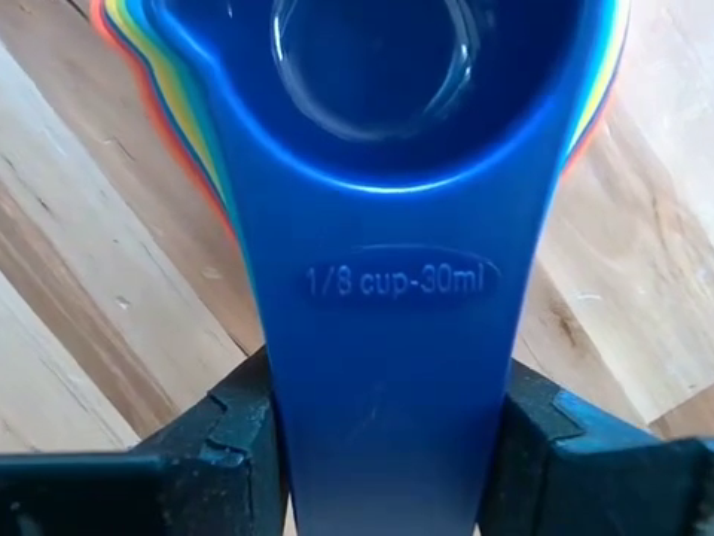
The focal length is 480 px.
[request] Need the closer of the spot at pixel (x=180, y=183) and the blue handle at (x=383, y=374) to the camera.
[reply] the blue handle at (x=383, y=374)
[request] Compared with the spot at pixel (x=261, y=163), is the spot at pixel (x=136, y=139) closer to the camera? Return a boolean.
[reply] false
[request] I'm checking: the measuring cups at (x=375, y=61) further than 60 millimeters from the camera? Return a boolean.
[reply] true
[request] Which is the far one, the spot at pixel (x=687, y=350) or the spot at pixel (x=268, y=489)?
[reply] the spot at pixel (x=687, y=350)
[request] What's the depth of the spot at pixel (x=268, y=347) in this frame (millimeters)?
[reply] 74 millimeters
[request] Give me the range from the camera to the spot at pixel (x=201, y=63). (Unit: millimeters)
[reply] 63 millimeters
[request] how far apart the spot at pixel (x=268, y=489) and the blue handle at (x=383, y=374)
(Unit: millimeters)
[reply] 24 millimeters
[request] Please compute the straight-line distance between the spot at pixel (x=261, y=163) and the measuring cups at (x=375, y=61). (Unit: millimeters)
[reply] 26 millimeters
